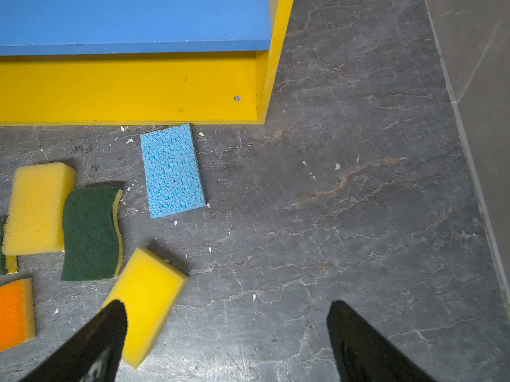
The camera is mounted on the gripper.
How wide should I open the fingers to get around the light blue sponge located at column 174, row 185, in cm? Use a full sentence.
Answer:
The span of the light blue sponge located at column 174, row 185 from edge to edge is 7.4cm.
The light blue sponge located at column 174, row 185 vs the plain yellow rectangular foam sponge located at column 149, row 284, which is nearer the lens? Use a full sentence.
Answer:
In the depth comparison of the light blue sponge located at column 174, row 185 and the plain yellow rectangular foam sponge located at column 149, row 284, the closer one is the plain yellow rectangular foam sponge.
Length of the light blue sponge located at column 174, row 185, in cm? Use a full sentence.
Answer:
The overall length of the light blue sponge located at column 174, row 185 works out to 12.0cm.
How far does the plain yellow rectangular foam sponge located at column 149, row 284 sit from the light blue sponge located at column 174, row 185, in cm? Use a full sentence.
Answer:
The vector from the light blue sponge located at column 174, row 185 to the plain yellow rectangular foam sponge located at column 149, row 284 has a length of 11.9cm.
